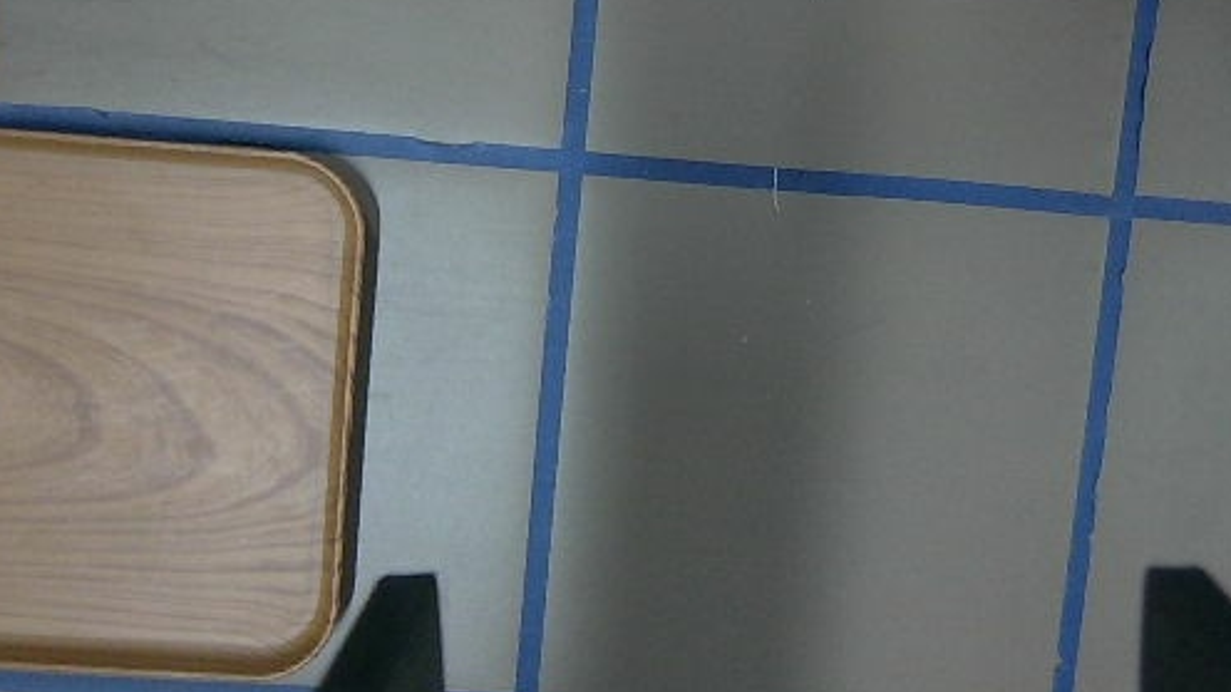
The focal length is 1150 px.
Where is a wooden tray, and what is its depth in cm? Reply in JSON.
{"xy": [95, 405], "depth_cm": 47.6}
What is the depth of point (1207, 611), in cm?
13.2
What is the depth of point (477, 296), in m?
0.487
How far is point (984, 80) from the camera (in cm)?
49.6
